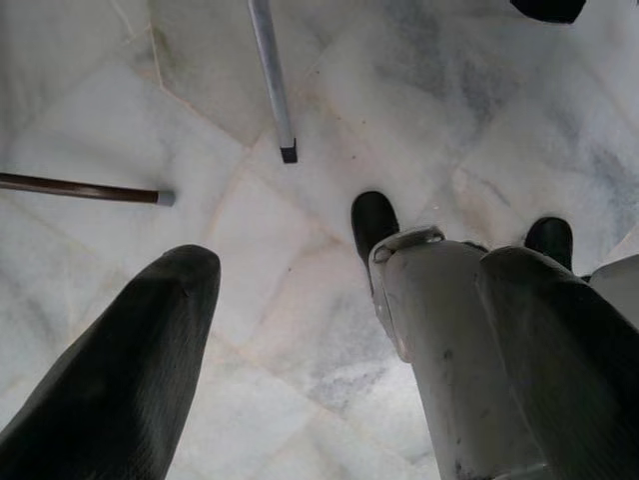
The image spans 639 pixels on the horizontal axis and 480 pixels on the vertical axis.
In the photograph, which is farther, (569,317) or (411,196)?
(411,196)

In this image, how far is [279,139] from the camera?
593 mm

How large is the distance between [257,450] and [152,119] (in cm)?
55.9

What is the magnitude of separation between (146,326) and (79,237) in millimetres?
671

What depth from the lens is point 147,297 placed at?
70 millimetres

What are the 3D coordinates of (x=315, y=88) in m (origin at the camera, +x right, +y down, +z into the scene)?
(-0.011, -0.225, 0.603)

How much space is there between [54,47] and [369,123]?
49.4cm

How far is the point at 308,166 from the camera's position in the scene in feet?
2.011

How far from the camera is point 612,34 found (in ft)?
1.910

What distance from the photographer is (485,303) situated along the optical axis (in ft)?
0.325

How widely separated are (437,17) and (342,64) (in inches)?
6.05

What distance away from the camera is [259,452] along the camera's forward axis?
0.669m

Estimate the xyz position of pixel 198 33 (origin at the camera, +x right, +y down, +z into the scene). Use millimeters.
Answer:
(-185, -308, 600)

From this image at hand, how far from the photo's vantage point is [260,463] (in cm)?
67.2

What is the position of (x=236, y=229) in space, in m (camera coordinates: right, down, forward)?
(-0.133, -0.015, 0.625)

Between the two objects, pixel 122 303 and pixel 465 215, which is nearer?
pixel 122 303

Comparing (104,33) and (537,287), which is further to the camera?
(104,33)

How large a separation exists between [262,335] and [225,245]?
15.4 cm

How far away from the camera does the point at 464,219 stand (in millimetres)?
616

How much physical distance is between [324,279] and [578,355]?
0.565 metres

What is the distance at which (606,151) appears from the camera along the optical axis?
60.2cm
